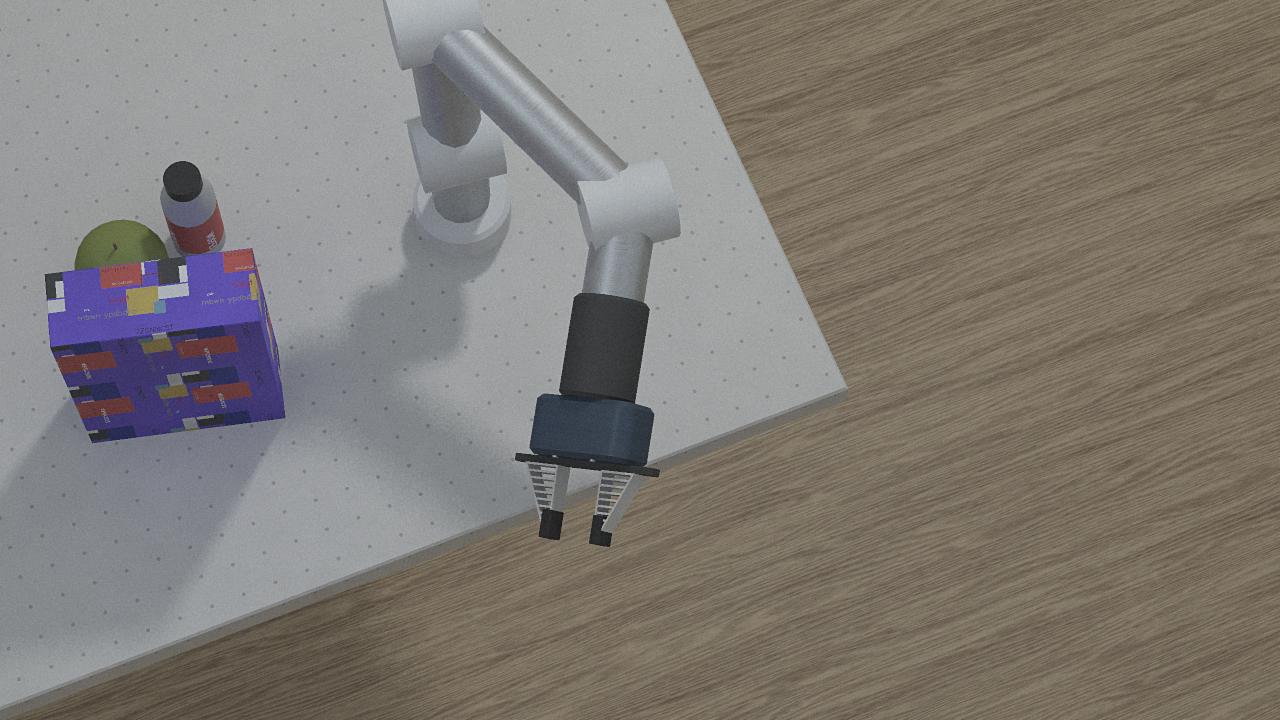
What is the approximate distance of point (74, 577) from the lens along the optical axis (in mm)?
2300

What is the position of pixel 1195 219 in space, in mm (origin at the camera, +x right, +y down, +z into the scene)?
(662, -167, 3487)

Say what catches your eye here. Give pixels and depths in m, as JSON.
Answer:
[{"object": "bottle", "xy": [191, 211], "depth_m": 2.328}]

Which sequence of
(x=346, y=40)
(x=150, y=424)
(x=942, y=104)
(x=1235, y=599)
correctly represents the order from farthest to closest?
1. (x=942, y=104)
2. (x=1235, y=599)
3. (x=346, y=40)
4. (x=150, y=424)

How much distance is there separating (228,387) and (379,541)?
0.562 ft

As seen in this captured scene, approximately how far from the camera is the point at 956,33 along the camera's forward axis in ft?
11.74

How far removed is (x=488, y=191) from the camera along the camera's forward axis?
2.38 m

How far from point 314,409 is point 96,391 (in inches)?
7.51

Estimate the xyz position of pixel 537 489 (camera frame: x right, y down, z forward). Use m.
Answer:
(-0.077, 0.097, 2.192)

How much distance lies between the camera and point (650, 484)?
3.35m

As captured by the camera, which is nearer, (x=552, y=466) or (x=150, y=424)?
(x=552, y=466)

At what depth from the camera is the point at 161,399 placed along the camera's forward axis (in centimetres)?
228.1

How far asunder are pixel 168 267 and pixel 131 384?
0.11 meters

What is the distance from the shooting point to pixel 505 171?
90.77 inches

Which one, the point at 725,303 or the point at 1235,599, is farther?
the point at 1235,599

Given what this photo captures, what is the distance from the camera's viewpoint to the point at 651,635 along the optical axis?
10.756 ft

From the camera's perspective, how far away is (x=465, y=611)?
10.781ft

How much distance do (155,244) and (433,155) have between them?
24.9 centimetres
